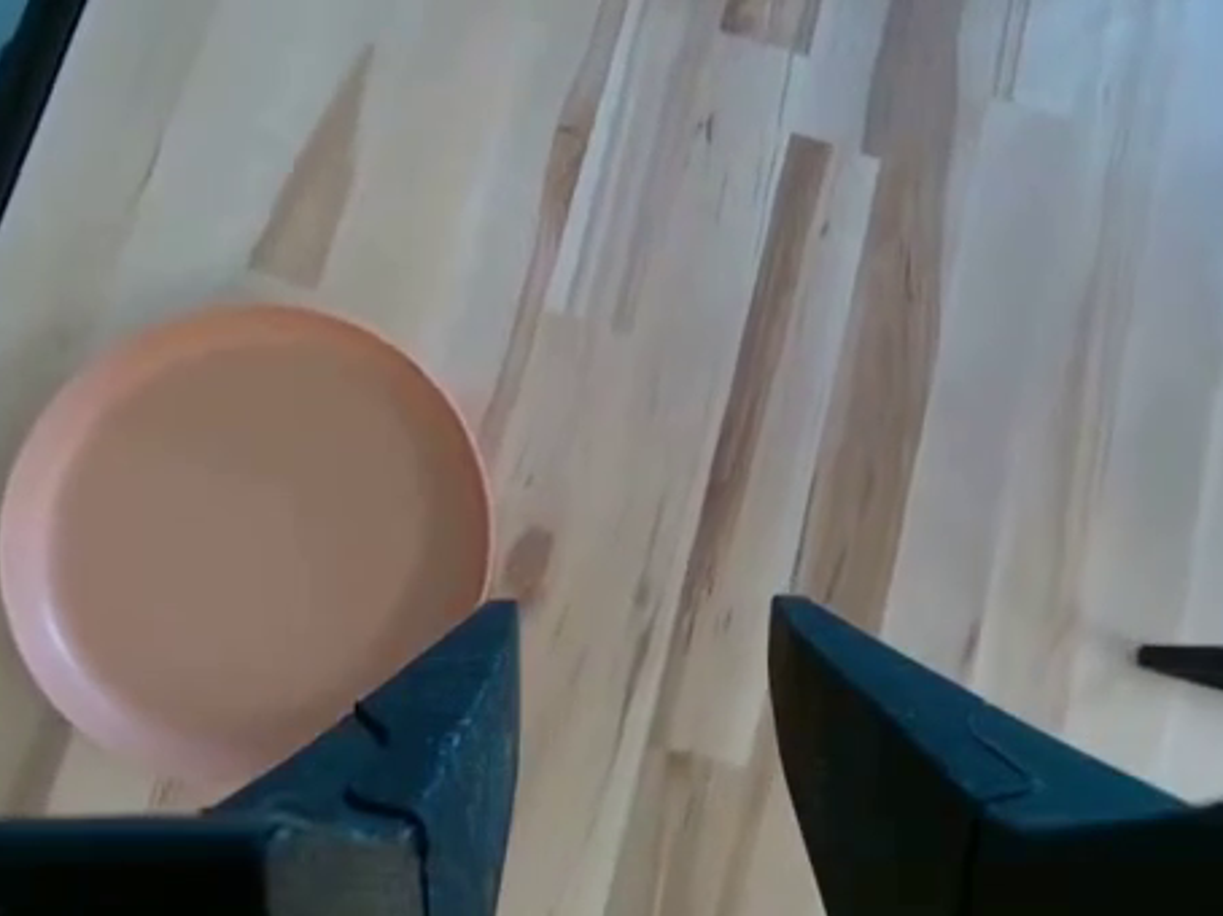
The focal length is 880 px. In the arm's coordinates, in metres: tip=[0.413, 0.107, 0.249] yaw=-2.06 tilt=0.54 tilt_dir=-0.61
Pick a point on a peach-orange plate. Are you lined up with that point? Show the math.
Peach-orange plate: at (243, 548)
Where the gripper would land: (550, 644)
Offset right in the picture ≈ -0.125 m
Offset up in the picture ≈ 0.038 m
Picture right, in the arm's axes = (cos(yaw), sin(yaw)) = (cos(-2.06), sin(-2.06)) = (-0.470, -0.883)
Picture up, in the arm's axes = (-sin(yaw), cos(yaw)) = (0.883, -0.470)
Move = offset right × picture right + offset up × picture up = -0.125 × (-0.470, -0.883) + 0.038 × (0.883, -0.470) = (0.092, 0.093) m
New position = tip + move = (0.413, 0.107) + (0.092, 0.093) = (0.505, 0.200) m
Distance to move = √(0.092² + 0.093²) = 0.131 m
Lined up (within 0.02 m)? 0.131 ≥ 0.02, so no
